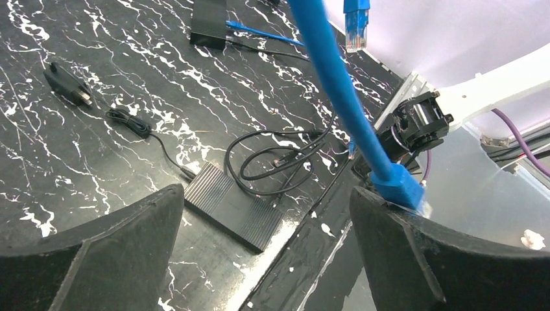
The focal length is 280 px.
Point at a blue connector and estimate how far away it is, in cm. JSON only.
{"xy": [356, 16], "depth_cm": 15.7}
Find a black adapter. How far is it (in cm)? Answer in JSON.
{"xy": [209, 28], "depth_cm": 53.1}
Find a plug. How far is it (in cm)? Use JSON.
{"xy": [65, 84], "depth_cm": 39.0}
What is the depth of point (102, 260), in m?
0.08
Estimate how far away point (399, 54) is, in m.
0.72
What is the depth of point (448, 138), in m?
0.67
